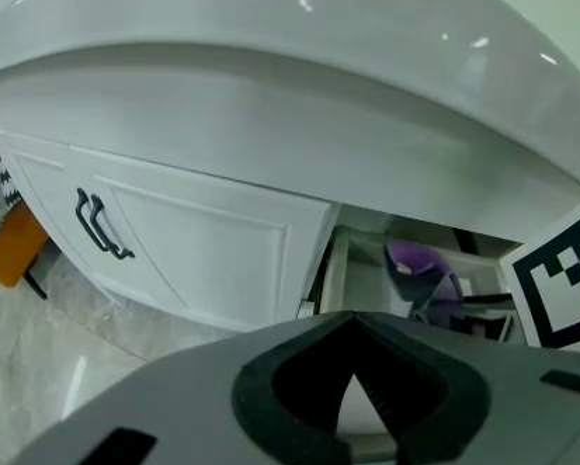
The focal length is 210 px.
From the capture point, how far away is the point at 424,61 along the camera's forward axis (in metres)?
0.05

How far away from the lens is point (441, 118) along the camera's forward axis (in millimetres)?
86

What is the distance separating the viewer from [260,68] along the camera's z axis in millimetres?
94

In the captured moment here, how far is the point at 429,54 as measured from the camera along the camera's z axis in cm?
4.6

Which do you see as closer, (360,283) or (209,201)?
(209,201)

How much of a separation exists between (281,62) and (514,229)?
0.24 metres

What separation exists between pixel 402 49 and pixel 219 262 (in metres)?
0.26

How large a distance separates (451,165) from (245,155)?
0.14 m

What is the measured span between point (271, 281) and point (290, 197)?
14.7 centimetres

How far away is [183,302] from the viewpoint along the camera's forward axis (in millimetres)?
440

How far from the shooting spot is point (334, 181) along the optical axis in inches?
5.48

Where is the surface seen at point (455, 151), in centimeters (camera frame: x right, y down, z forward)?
(9.9, -5.0, 9.7)

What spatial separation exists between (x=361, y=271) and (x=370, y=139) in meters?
0.20

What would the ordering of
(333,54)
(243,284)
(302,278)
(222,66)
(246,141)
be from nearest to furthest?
(333,54), (222,66), (246,141), (302,278), (243,284)

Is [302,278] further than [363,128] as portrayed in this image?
Yes

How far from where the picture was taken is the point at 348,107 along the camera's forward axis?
0.322ft

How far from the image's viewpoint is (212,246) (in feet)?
0.78

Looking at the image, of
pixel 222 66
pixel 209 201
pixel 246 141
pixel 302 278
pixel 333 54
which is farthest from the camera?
pixel 302 278

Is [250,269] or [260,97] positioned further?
[250,269]

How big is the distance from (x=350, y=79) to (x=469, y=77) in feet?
0.19

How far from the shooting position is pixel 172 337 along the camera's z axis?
614 millimetres

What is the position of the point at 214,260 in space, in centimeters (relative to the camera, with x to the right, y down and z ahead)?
(-9.2, 3.4, 26.4)

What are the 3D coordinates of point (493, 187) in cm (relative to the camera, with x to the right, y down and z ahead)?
(14.6, -3.1, 10.6)
